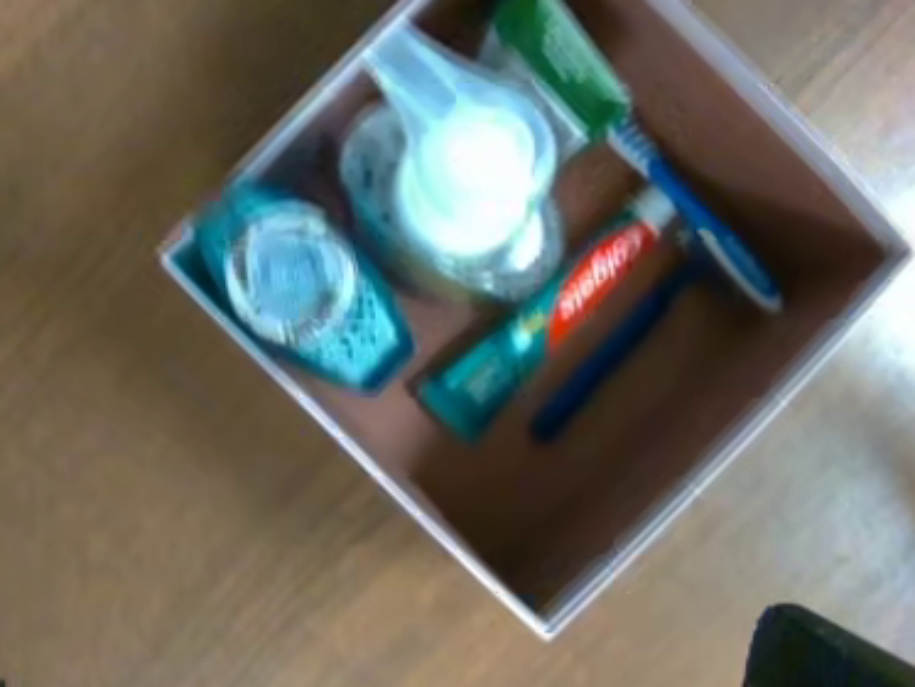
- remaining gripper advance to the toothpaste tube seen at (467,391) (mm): 245
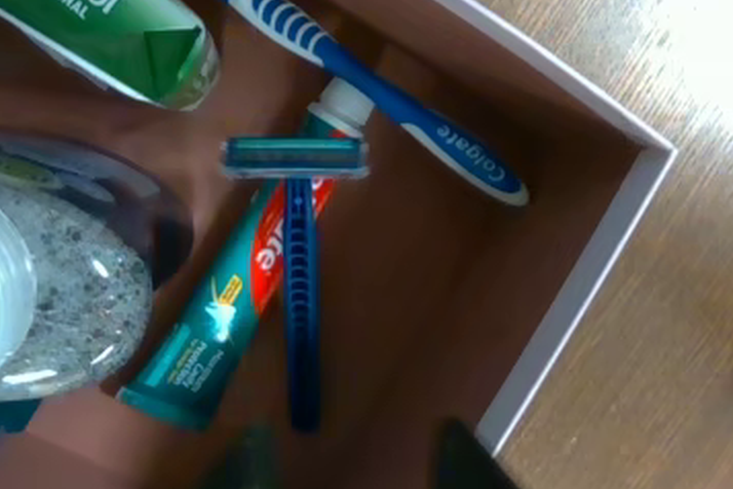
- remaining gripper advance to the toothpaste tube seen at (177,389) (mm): 114
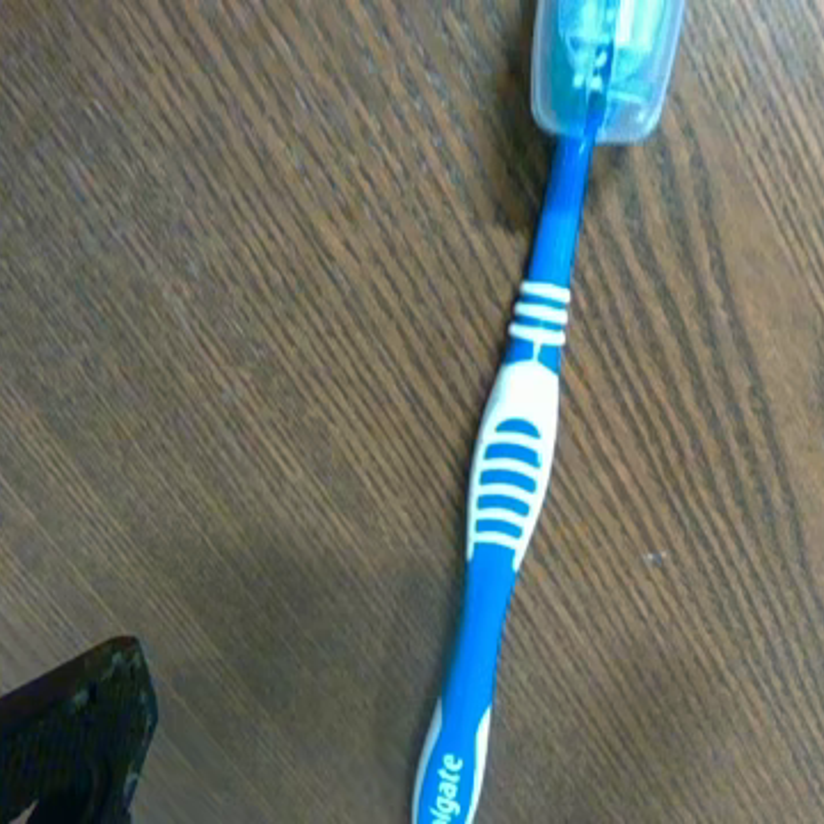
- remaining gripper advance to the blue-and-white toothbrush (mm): 41
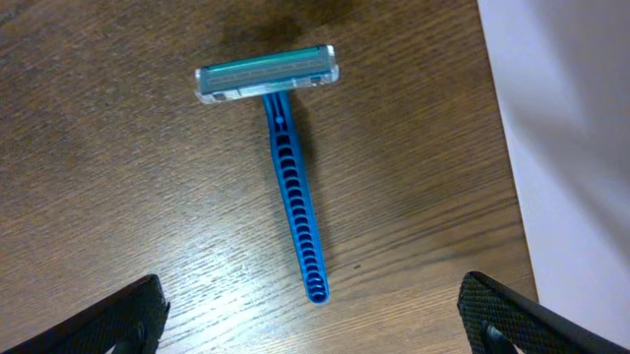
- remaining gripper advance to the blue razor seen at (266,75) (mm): 29
